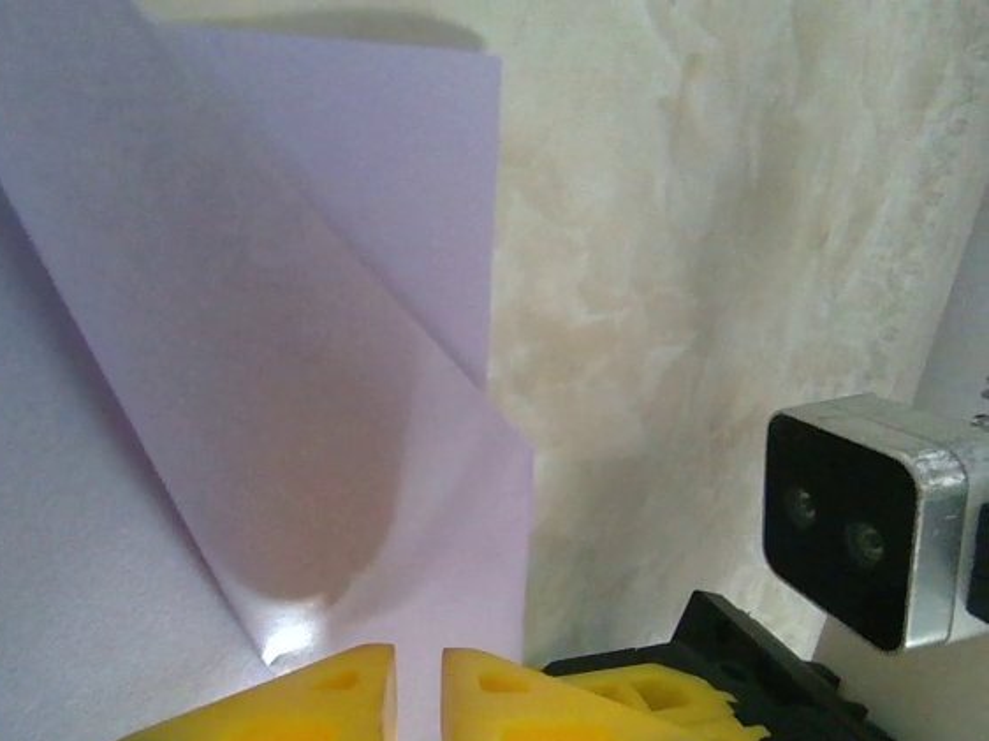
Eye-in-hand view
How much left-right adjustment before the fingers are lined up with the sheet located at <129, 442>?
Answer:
1.3 in to the left.
